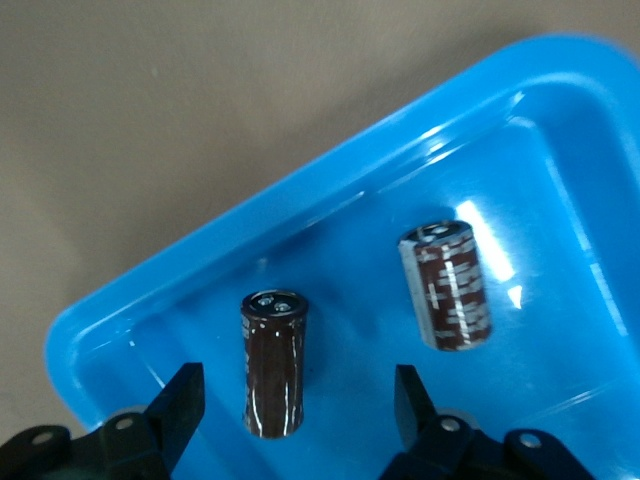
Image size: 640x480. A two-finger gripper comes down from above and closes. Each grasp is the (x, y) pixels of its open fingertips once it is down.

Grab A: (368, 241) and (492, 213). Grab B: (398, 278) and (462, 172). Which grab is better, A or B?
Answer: A

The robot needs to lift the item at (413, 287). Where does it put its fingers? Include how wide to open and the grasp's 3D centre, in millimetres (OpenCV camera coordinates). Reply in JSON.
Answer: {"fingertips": [[382, 292], [502, 263]], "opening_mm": 51, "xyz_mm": [50, 15, 166]}

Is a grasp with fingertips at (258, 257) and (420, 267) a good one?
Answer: No

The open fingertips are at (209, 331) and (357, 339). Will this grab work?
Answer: Yes

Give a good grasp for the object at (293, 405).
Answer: [[234, 349], [331, 357]]

